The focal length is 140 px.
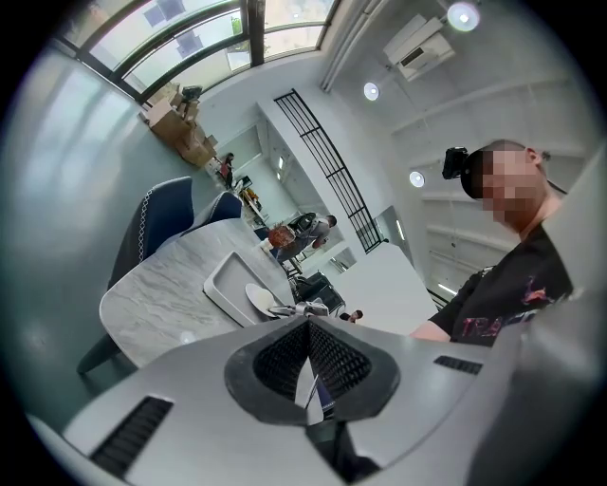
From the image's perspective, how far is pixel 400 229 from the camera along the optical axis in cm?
515.2

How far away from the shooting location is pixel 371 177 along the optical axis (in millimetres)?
4414

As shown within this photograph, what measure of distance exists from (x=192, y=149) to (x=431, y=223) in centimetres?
776.7

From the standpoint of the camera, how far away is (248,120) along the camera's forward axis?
12.046 feet

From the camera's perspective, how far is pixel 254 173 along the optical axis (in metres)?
5.760

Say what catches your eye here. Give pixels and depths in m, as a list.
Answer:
- tray [223, 284]: 0.377 m

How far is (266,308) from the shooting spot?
18.01 inches

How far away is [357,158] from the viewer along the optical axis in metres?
4.191

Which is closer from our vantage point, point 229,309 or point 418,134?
point 229,309

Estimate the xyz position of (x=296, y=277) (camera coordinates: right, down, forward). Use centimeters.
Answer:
(-21.5, 82.2, 354.5)

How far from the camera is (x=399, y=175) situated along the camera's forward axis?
4344 mm

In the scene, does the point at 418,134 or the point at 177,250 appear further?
the point at 418,134

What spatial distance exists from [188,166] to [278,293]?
3524 millimetres

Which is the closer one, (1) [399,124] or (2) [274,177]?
(1) [399,124]

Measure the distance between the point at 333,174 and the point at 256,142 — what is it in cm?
355.8

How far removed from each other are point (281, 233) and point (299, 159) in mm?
3902

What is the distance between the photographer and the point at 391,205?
15.623 ft

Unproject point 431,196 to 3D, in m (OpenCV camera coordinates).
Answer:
(4.414, -1.720, 3.928)
